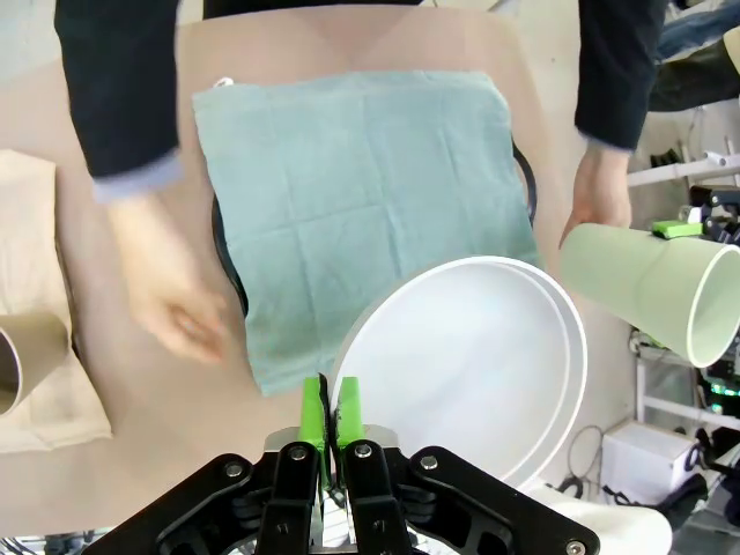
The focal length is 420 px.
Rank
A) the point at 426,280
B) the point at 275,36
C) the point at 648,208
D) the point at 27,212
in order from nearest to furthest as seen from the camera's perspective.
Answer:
the point at 426,280, the point at 27,212, the point at 275,36, the point at 648,208

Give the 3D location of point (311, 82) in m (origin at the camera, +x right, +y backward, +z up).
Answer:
(-0.061, -0.475, 0.251)

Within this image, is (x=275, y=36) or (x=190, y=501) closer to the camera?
(x=190, y=501)

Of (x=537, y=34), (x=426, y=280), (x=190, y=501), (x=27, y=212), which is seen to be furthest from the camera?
(x=537, y=34)

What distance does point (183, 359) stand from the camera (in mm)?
443

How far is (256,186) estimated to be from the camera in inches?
18.01

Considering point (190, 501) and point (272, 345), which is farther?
point (272, 345)

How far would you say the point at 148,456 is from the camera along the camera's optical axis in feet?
1.407

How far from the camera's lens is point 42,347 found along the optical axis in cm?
31.1

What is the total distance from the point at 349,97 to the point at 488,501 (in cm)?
47.8

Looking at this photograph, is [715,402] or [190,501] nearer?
[190,501]

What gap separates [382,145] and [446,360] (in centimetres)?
38.2

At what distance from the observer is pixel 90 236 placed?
0.405 m

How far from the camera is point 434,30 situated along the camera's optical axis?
0.524 meters

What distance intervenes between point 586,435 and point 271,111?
6.798 ft

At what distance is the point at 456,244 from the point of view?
1.733ft

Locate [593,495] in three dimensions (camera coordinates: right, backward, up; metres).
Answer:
(1.266, -1.844, -1.138)

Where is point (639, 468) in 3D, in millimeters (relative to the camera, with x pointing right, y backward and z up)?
(1339, -1569, -877)

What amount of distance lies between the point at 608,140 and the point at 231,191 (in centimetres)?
40.6

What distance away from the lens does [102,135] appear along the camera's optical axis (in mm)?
256

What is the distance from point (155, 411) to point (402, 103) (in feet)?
1.573

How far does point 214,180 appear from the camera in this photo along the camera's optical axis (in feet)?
1.395

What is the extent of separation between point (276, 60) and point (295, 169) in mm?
147
